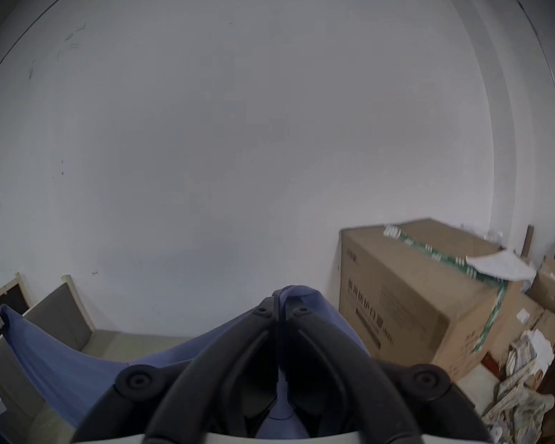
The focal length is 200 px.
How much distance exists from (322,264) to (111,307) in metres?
1.187

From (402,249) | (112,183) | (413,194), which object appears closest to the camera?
(402,249)

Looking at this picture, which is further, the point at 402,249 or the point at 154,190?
the point at 154,190

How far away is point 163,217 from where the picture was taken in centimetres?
76.4

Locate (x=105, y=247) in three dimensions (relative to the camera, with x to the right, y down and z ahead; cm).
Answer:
(-84.2, 13.0, 75.6)

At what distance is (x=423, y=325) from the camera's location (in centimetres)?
35.5

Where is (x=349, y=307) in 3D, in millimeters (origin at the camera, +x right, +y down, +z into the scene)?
(318, 381, 814)

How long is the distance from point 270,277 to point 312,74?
0.896 metres

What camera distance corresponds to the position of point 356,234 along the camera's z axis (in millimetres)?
805

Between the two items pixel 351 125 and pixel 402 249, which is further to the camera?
pixel 351 125

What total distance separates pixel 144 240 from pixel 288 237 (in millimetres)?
642

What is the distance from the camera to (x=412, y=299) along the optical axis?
1.330ft

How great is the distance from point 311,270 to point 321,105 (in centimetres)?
71.8

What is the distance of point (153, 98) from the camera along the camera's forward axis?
2.077 feet

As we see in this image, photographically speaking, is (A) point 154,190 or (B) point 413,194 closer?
(A) point 154,190

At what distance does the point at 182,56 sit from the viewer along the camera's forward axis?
23.50 inches

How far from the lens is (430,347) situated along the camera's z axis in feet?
1.038

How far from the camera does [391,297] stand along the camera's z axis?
0.499 meters

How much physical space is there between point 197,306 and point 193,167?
640 mm

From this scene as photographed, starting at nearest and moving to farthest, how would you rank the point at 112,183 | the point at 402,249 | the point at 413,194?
the point at 402,249
the point at 112,183
the point at 413,194

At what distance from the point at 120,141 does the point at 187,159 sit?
347 mm

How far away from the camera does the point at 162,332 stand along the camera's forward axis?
2.945 feet

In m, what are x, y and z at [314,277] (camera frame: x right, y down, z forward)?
(0.173, 0.257, 0.911)
